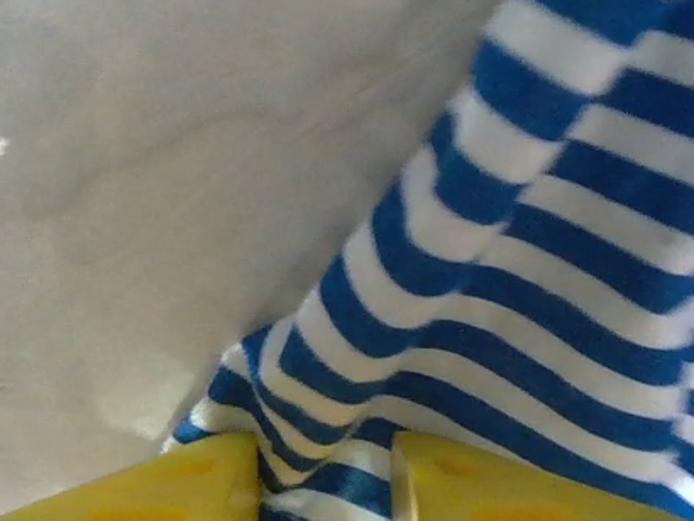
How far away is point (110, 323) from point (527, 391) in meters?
0.05

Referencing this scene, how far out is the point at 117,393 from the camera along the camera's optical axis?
3.39 inches

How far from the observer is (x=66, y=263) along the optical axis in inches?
2.93

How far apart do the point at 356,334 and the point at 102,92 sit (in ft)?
0.12

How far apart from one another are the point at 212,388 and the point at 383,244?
32 millimetres

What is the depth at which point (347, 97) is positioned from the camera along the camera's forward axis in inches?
2.73

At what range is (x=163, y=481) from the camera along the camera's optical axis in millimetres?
76

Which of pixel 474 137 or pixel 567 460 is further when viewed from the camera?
pixel 567 460

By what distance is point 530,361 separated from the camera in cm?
8.2

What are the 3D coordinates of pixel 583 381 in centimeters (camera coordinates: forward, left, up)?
(8.2, -2.8, -1.4)

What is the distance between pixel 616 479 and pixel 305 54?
6.7 centimetres

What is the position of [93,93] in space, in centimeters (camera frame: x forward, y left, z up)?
(6.4, 2.5, 1.7)

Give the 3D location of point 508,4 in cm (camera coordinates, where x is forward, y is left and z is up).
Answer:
(6.2, -1.5, 2.4)

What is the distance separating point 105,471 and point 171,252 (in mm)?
38

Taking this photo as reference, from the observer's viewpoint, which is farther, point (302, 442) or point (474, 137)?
point (302, 442)

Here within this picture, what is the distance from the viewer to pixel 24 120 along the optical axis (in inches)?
2.55

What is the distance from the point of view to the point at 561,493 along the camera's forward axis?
0.07 m

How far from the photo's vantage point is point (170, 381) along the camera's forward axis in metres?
0.09

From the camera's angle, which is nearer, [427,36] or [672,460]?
[427,36]

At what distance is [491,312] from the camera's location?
3.15 inches

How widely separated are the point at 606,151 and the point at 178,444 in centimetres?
6.6
